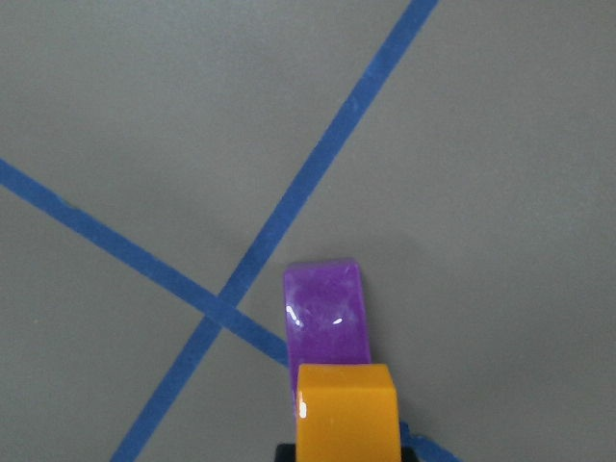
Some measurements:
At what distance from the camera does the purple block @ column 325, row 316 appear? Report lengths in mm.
174 millimetres.
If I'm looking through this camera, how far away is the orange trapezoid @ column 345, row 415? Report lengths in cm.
13.3 centimetres.
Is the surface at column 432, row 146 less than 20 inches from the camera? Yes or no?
Yes.
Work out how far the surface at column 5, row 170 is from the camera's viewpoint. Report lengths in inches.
7.8 inches.
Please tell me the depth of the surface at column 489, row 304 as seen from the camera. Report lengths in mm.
195 millimetres.
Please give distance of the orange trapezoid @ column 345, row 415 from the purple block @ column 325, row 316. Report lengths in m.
0.046 metres.
